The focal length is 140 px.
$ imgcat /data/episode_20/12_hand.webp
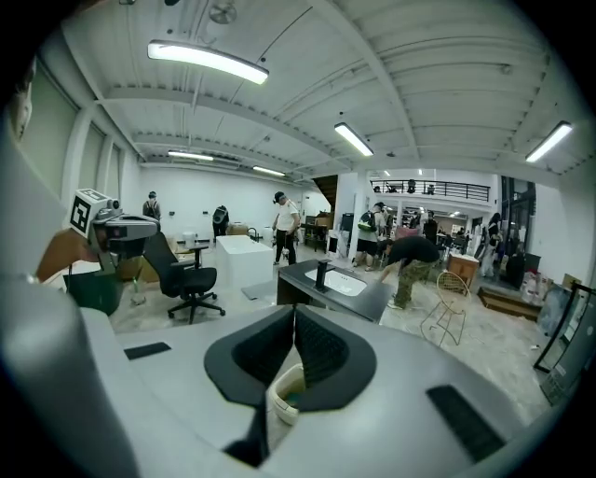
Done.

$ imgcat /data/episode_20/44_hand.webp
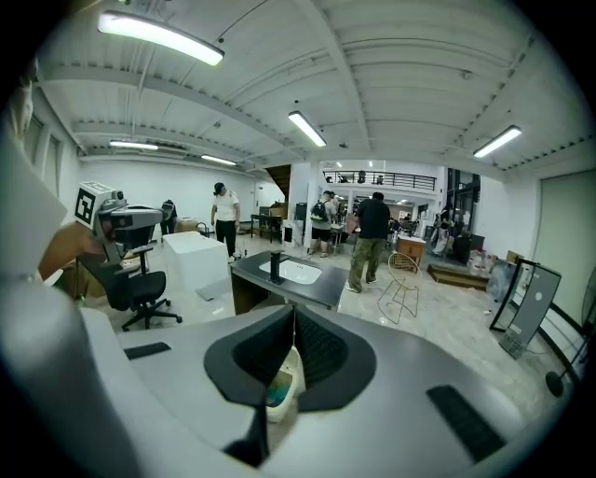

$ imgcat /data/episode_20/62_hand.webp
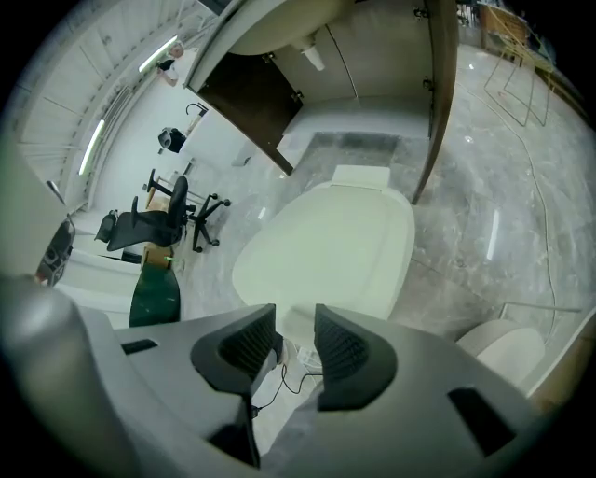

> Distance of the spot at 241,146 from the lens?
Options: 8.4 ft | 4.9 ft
4.9 ft
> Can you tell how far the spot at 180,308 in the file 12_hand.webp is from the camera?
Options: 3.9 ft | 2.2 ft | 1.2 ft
3.9 ft
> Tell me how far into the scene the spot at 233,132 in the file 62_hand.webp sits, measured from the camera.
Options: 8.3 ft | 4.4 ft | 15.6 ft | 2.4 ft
4.4 ft
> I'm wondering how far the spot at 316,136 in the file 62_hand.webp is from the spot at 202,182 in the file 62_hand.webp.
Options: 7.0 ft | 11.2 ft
7.0 ft
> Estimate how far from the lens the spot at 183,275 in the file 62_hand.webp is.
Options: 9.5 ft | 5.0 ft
5.0 ft
